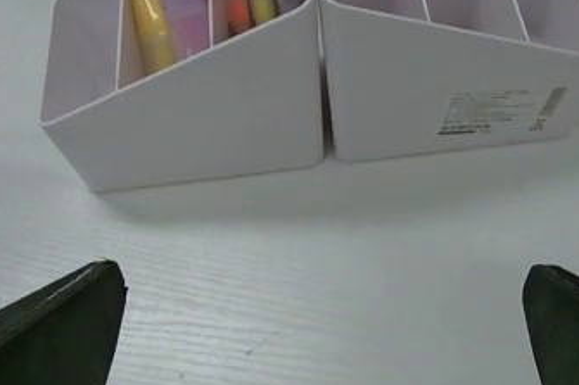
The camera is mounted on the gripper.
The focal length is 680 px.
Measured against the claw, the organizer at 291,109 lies left.
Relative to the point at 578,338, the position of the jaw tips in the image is higher.
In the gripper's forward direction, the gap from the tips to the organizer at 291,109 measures 17.3 centimeters.
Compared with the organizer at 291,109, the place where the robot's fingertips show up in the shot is lower.
